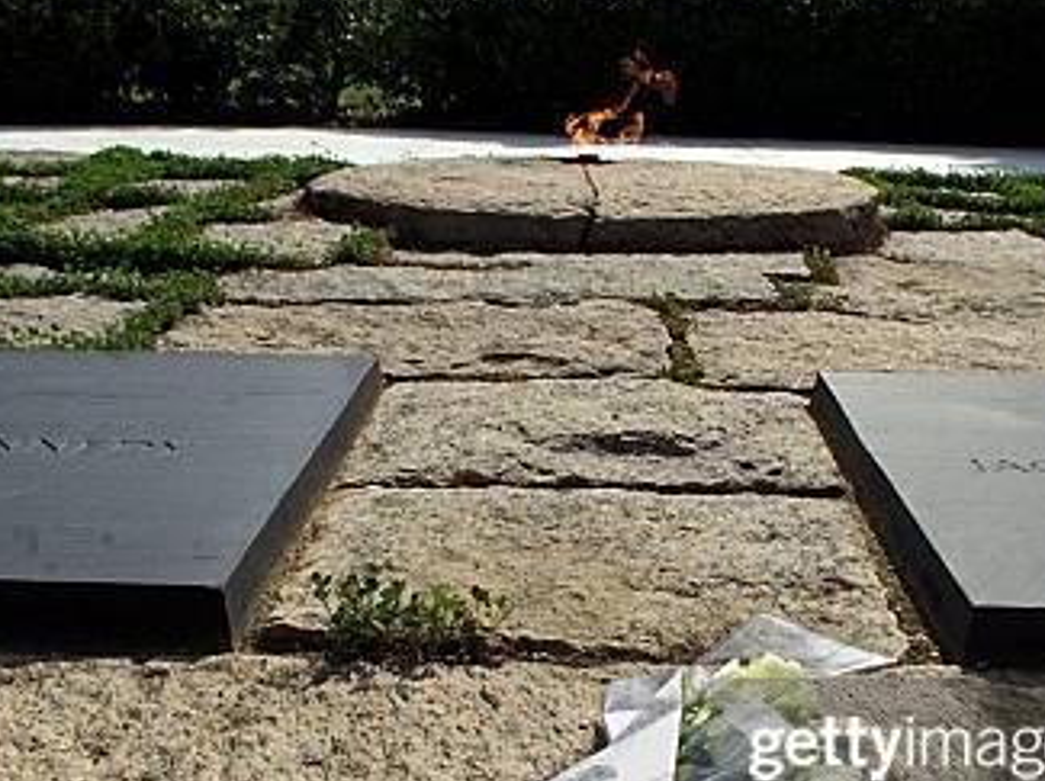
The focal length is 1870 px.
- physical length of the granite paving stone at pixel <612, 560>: 0.4 metres.
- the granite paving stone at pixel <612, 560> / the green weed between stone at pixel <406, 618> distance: 0.2 metres.
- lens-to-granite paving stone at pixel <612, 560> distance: 1.4 metres.
